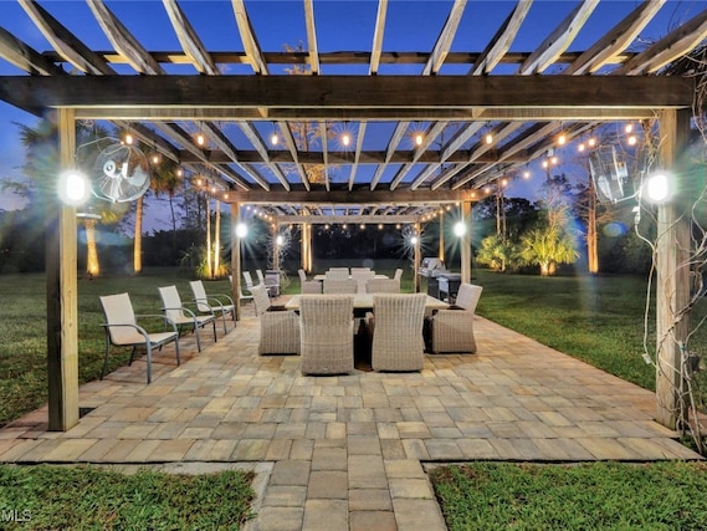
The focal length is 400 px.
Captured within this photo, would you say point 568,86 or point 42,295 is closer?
point 568,86

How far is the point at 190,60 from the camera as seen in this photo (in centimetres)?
288

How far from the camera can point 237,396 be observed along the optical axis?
12.1ft

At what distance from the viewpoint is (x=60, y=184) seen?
2.88 m

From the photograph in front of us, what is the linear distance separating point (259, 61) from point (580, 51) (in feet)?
7.83

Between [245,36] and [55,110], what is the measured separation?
5.48 feet

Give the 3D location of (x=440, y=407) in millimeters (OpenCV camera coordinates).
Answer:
(743, 1214, 3454)

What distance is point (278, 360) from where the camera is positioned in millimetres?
5002

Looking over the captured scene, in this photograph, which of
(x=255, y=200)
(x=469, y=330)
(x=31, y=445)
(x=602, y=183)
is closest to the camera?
(x=31, y=445)

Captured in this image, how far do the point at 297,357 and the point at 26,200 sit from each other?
22399mm

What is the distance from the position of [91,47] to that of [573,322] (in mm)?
8340

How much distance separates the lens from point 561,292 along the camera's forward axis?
43.7ft

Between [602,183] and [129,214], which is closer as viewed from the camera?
[602,183]

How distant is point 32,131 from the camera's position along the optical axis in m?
15.4

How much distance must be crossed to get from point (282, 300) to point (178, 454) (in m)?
8.12

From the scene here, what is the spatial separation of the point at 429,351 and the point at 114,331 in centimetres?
378

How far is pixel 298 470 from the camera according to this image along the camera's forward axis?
2432 mm

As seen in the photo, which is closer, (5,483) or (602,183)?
(5,483)

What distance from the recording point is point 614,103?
119 inches

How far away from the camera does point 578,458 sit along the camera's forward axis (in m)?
2.61

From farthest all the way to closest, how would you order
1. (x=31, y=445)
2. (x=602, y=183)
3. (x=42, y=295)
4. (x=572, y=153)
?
1. (x=572, y=153)
2. (x=42, y=295)
3. (x=602, y=183)
4. (x=31, y=445)

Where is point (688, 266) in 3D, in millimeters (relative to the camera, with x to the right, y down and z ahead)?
(2438, 9, 2975)

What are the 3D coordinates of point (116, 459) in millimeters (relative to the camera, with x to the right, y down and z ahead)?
(-1524, 1244, 2536)
